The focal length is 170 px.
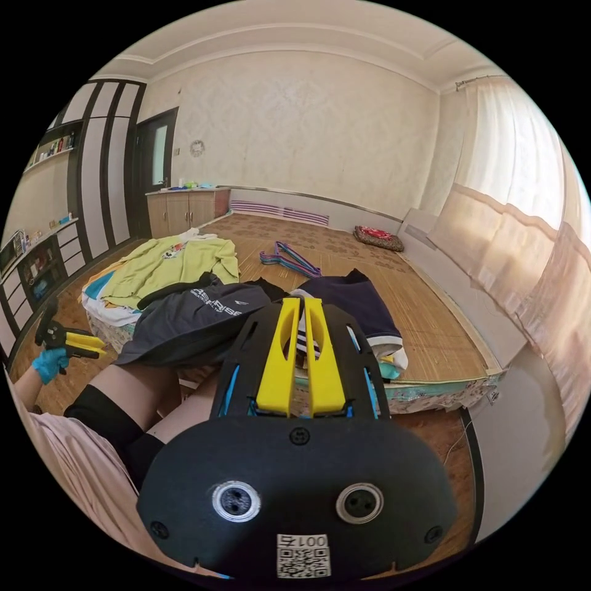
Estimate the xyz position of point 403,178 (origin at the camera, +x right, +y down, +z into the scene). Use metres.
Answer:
(1.493, -1.690, 1.809)

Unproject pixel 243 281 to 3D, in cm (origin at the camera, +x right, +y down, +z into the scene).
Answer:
(-27.0, -9.2, 84.0)

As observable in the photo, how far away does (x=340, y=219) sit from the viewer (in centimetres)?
226.0

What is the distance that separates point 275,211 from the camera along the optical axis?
2244 millimetres

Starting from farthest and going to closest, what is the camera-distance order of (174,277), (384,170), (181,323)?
(384,170) → (174,277) → (181,323)

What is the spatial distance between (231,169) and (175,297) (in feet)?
7.849

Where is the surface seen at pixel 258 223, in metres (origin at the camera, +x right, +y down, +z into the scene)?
(-0.460, -0.888, 1.899)

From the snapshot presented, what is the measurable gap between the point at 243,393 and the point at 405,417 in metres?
1.374

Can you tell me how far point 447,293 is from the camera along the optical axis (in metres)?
1.251

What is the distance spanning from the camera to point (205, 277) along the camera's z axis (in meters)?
0.685

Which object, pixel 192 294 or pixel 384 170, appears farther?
pixel 384 170

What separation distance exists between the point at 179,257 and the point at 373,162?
2510 mm

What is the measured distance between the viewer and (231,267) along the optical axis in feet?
2.776

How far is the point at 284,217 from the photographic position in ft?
7.467

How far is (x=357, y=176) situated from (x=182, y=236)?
220.8cm

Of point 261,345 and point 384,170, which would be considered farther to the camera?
point 384,170

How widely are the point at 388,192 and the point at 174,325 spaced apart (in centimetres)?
274.8

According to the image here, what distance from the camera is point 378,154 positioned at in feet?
5.522

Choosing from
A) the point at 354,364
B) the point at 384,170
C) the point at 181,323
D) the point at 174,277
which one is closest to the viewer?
the point at 354,364

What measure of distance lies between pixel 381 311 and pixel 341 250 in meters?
1.246

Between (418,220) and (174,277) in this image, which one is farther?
(418,220)

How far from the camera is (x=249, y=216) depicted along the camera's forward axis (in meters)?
2.197

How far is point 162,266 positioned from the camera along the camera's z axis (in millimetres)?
716
